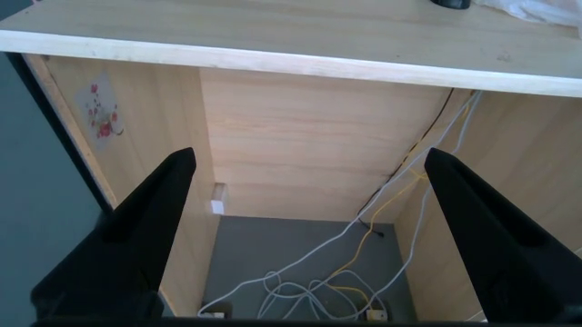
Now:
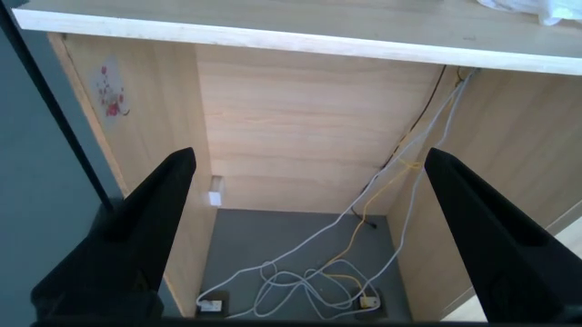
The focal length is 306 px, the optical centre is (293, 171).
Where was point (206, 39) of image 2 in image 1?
[203, 62]
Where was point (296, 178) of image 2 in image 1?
[301, 186]
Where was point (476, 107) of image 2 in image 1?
[492, 117]
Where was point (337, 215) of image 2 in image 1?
[344, 224]
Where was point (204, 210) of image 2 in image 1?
[206, 218]
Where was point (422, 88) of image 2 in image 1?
[434, 96]
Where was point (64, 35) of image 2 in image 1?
[45, 56]
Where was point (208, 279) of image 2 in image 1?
[210, 292]
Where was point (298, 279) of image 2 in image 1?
[303, 290]
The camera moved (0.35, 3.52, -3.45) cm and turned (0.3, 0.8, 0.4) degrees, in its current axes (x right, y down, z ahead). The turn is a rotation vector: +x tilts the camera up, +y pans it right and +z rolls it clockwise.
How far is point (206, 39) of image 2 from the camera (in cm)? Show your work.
In image 1: (203, 62)
Lens distortion: small
Corrected for the turn = (203, 62) rotated by (-0.3, -0.8, -0.4) degrees = (198, 64)
Parallax in y = 64 - 39 = 25 px
Pixels from centre = 64 - 171 = -107 px
Depth = (focal length * move down - pixels from centre * move ahead) / parallax = (306 * 3.52 - (-107) * (-3.45)) / 25 = (1077.12 - 369.15) / 25 = 707.97 / 25 = 28.3 cm
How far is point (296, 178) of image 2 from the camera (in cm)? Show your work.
In image 1: (301, 186)
Lens distortion: small
Corrected for the turn = (301, 186) rotated by (-0.3, -0.8, -0.4) degrees = (297, 188)
Parallax in y = 188 - 178 = 10 px
Pixels from centre = 188 - 171 = 17 px
Depth = (focal length * move down - pixels from centre * move ahead) / parallax = (306 * 3.52 - 17 * (-3.45)) / 10 = (1077.12 - (-58.65)) / 10 = 1135.77 / 10 = 113.6 cm
